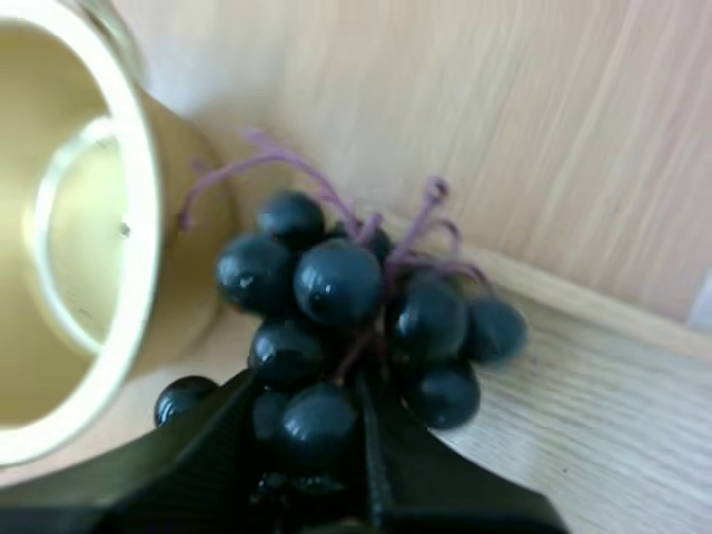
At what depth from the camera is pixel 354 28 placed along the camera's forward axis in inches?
6.97

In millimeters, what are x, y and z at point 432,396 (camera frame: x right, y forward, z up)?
(19, 114, -33)

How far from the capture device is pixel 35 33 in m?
0.14

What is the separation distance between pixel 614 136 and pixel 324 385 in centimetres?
12.6

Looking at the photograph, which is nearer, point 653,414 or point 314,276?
point 314,276

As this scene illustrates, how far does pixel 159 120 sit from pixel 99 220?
0.10 meters

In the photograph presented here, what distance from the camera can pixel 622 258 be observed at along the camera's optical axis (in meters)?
0.14

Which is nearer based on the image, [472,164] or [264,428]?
[264,428]

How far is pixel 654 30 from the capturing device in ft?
0.46

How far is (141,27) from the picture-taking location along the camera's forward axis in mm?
216

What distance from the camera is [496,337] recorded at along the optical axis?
0.12 m

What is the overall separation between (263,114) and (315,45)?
0.04 metres

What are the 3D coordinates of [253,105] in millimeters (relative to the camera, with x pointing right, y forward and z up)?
(-48, 195, 75)

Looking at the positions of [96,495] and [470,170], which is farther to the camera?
[470,170]

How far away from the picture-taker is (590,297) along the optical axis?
12.7 cm

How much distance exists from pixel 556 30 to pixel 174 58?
172mm

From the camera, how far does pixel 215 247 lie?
0.575 ft
